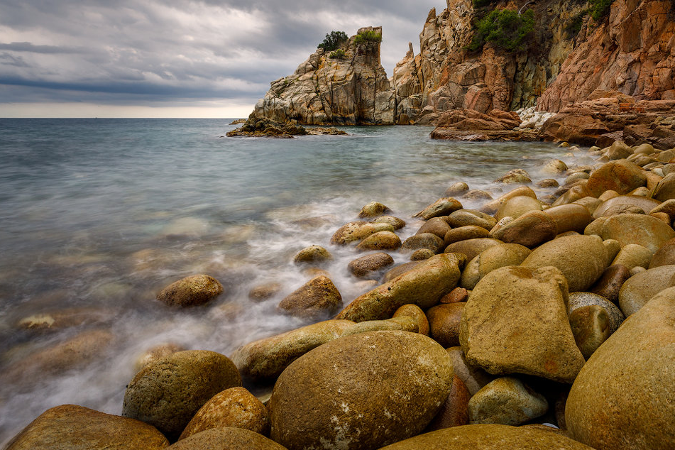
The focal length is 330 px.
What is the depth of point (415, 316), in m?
3.04
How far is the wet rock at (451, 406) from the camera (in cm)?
200.2
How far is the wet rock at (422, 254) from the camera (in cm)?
455.1
